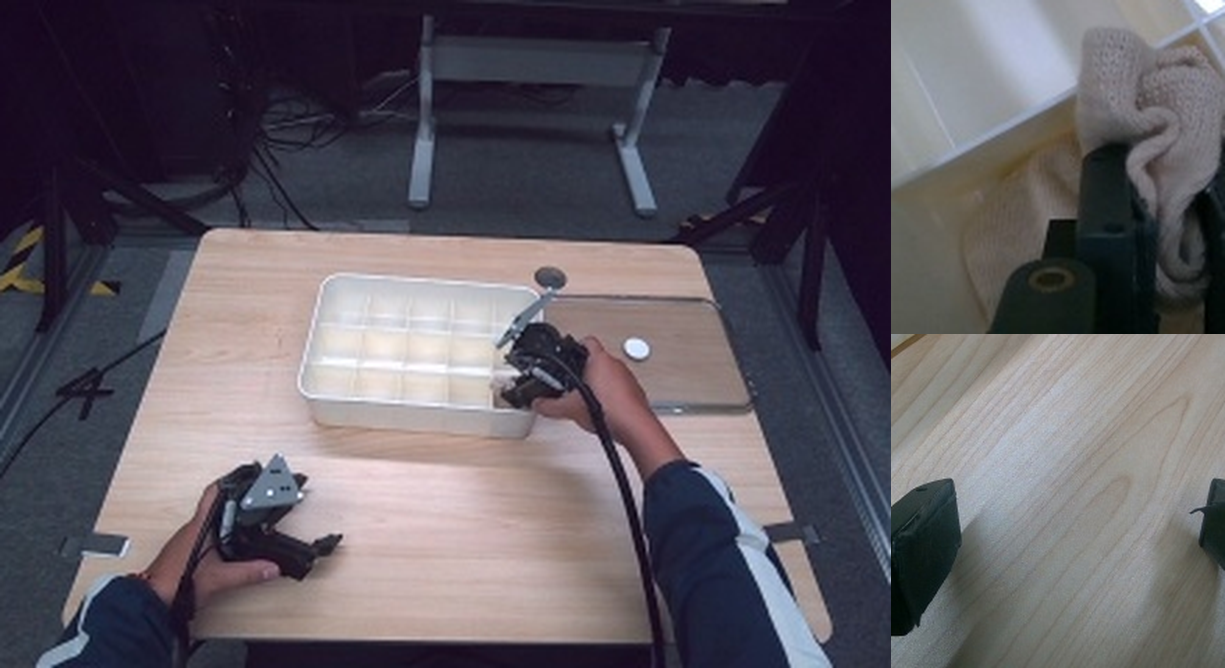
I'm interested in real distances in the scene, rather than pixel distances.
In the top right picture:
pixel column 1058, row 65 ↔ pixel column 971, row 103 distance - 2.5 cm
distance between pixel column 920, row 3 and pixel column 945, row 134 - 3.6 cm
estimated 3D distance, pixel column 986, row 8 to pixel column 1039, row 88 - 2.6 cm
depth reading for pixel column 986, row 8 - 15.0 cm
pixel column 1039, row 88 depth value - 14.8 cm
